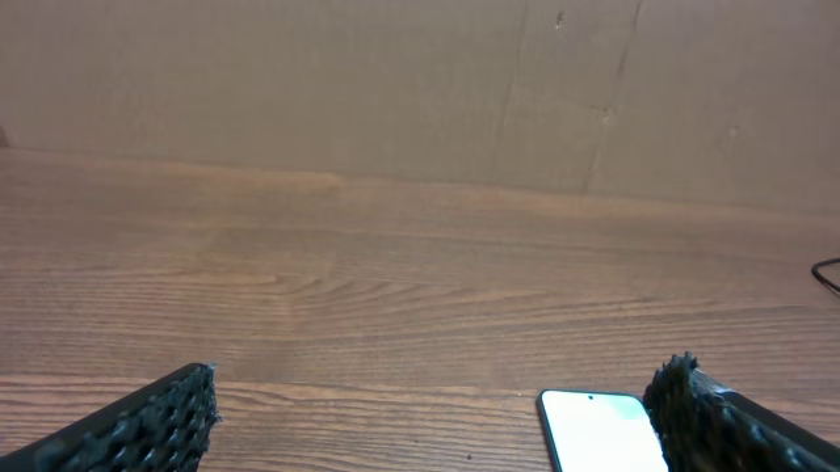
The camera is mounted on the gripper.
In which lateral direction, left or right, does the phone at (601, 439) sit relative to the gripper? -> For the phone at (601, 439), it's right.
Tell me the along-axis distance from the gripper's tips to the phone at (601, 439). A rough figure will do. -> Estimated 5in.
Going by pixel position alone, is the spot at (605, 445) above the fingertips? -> No.
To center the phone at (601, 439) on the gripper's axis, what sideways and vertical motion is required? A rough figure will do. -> It's 5in right and 7in down in the gripper's frame.
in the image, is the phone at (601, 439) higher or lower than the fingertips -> In the image, the phone at (601, 439) appears lower than the fingertips.
